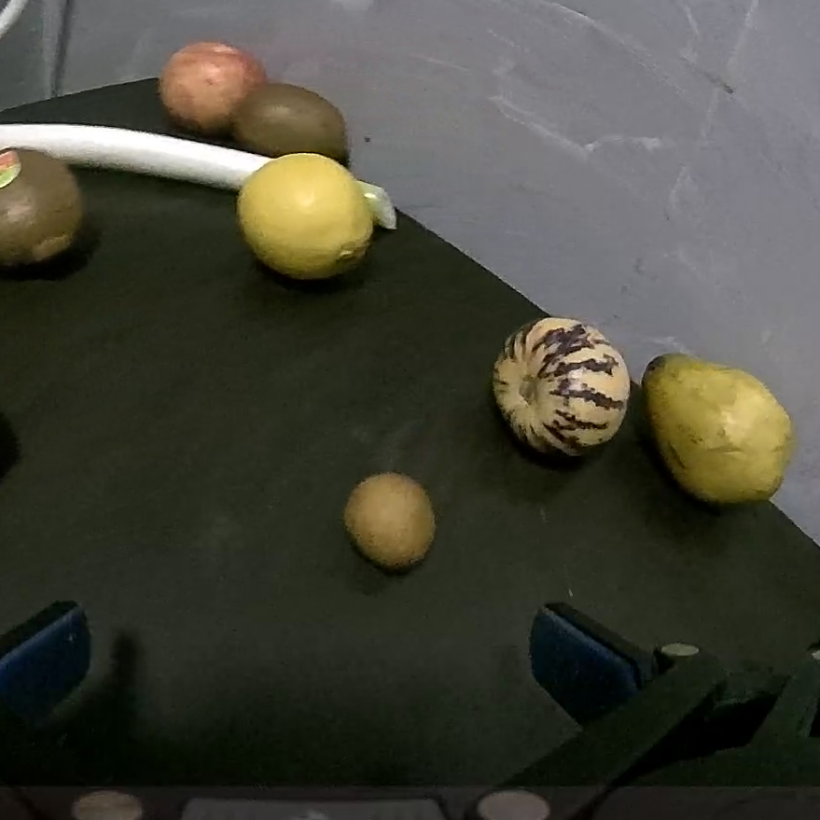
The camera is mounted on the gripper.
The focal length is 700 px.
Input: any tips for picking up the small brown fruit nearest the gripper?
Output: Center the fingers around it and close slowly with light force so it doesn't bruise or roll away.
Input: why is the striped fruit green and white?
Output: It isn't; it's cream-yellow with dark purple stripes.
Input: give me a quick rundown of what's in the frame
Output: Several fruits and a long white stalk sit on a dark table against a grey background, with dark blue-padded gripper fingers at the bottom edge.
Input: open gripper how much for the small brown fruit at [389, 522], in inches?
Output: Measured across, the small brown fruit at [389, 522] comes to 1 inch.
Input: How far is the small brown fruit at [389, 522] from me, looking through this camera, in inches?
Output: The small brown fruit at [389, 522] sits 8 inches from the camera.
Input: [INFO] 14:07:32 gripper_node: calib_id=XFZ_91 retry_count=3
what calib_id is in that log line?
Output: XFZ_91
